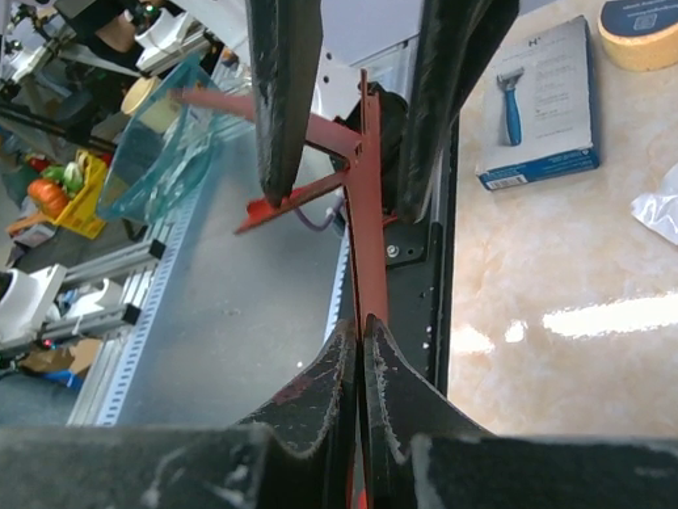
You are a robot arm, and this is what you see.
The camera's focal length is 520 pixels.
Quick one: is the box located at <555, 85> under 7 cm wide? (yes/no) No
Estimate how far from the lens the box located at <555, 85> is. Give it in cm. 52.2
